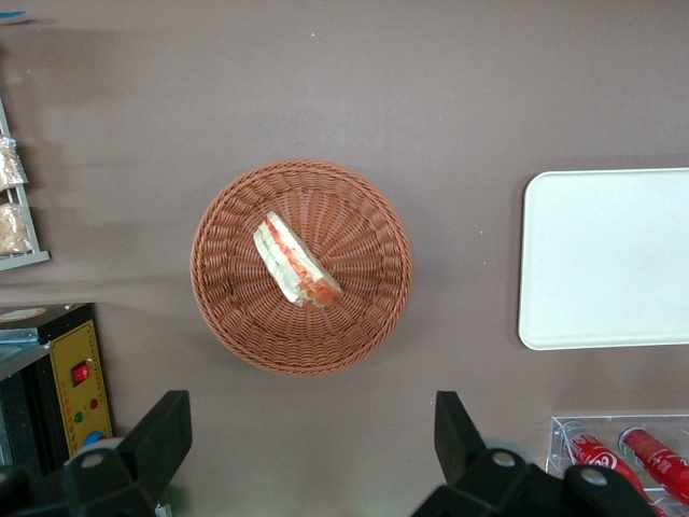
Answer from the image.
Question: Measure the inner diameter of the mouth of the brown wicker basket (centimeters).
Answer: 27.2

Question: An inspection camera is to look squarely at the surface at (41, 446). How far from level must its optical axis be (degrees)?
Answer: 59

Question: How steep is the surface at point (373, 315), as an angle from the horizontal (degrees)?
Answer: 48

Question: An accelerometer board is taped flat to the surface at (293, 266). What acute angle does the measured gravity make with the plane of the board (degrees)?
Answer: 41

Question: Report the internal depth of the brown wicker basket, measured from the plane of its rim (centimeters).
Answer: 4.5

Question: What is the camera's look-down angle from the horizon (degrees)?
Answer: 80

